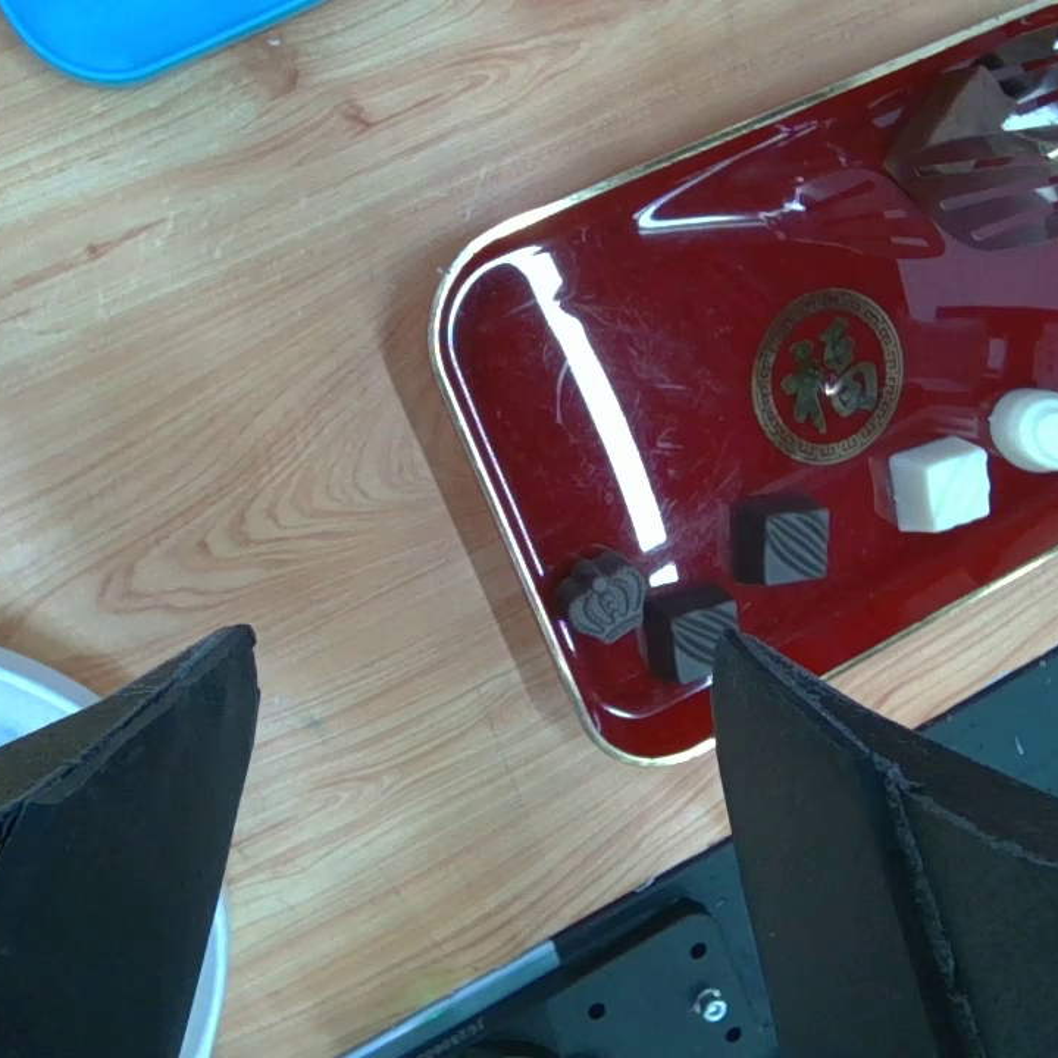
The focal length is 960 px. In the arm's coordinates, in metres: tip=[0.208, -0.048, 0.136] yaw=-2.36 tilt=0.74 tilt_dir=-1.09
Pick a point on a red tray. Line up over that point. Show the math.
Red tray: pixel (628, 306)
Spot straight below the gripper: (368, 526)
Offset right in the picture ≈ 0.077 m
Offset up in the picture ≈ 0.063 m
Picture right, in the arm's axes = (cos(yaw), sin(yaw)) = (cos(-2.36), sin(-2.36)) = (-0.710, -0.704)
Picture up, in the arm's axes = (-sin(yaw), cos(yaw)) = (0.704, -0.710)
Move = offset right * picture right + offset up * picture up = 0.077 * (-0.710, -0.704) + 0.063 * (0.704, -0.710) = (-0.010, -0.099) m
Target = tip + move = (0.208, -0.048) + (-0.010, -0.099) = (0.198, -0.147) m
Distance to move = sqrt((-0.010)^2 + (-0.099)^2) = 0.100 m
Lined up before moving (within 0.02 m)? 0.100 >= 0.02, so no
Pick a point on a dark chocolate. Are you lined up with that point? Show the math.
Dark chocolate: pixel (686, 612)
Spot straight below the gripper: (368, 526)
Offset right in the picture ≈ 0.093 m
Offset up in the picture ≈ -0.027 m
Picture right, in the arm's axes = (cos(yaw), sin(yaw)) = (cos(-2.36), sin(-2.36)) = (-0.710, -0.704)
Picture up, in the arm's axes = (-sin(yaw), cos(yaw)) = (0.704, -0.710)
Move = offset right * picture right + offset up * picture up = 0.093 * (-0.710, -0.704) + (-0.027) * (0.704, -0.710) = (-0.085, -0.046) m
Target = tip + move = (0.208, -0.048) + (-0.085, -0.046) = (0.123, -0.094) m
Distance to move = sqrt((-0.085)^2 + (-0.046)^2) = 0.097 m
Lined up (within 0.02 m)? 0.097 >= 0.02, so no
